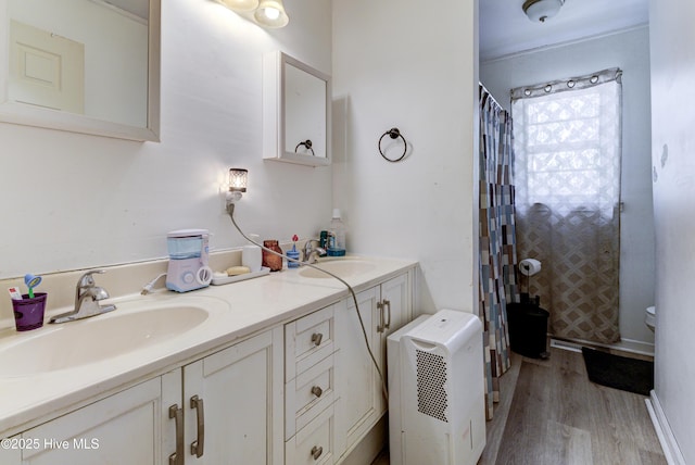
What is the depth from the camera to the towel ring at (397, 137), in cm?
182.1
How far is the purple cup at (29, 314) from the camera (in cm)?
80.7
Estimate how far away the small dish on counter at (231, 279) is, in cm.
131.4
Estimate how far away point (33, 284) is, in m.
0.827
